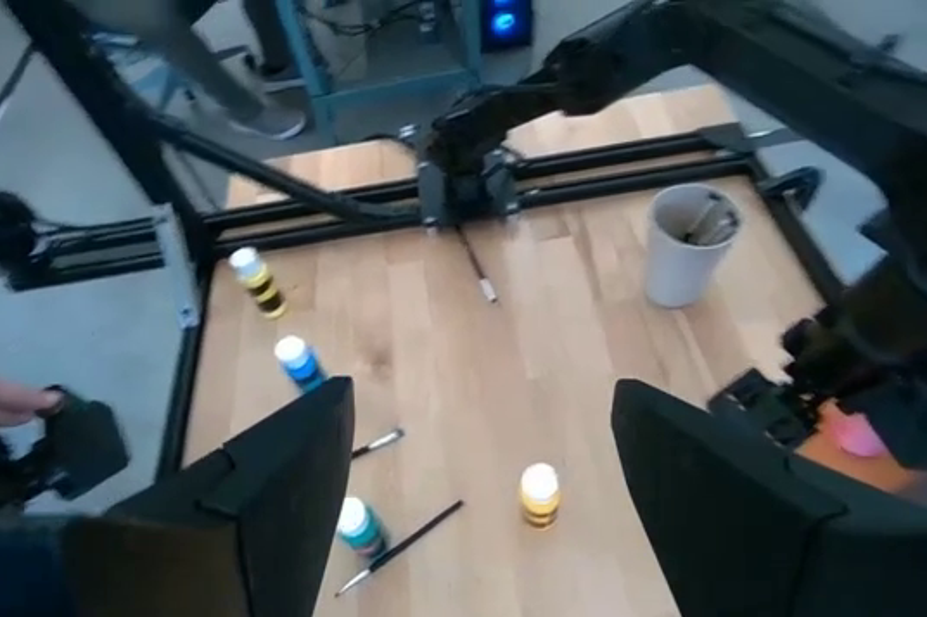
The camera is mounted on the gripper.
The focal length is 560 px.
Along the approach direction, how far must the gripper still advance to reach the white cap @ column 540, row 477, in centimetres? 27.3 cm.
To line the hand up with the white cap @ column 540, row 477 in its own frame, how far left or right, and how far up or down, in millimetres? 71 mm right; 227 mm down.
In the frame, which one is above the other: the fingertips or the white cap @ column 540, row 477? The fingertips.
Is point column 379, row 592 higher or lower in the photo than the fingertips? Lower.
